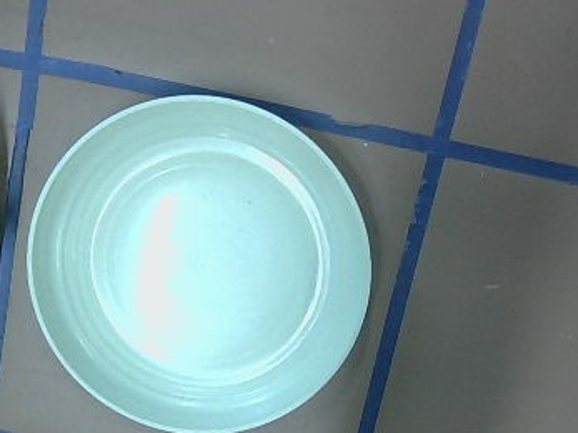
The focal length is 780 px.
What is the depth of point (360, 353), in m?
0.47
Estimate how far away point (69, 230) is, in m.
0.45
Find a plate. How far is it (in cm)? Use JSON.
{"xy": [200, 263], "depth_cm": 46.1}
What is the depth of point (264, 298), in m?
0.46
